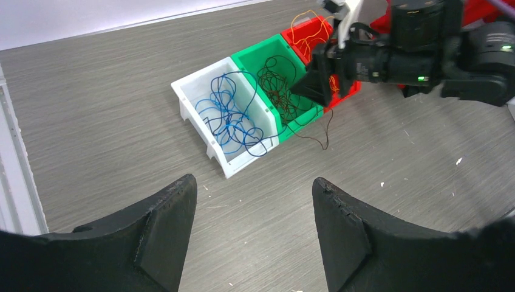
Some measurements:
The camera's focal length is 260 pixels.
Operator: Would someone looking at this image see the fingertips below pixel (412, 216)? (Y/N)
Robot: N.
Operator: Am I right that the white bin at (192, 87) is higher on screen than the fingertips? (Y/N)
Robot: Y.
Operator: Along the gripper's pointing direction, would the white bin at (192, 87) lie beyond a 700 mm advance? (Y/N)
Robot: N
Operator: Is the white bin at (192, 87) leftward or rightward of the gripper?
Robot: The answer is left.
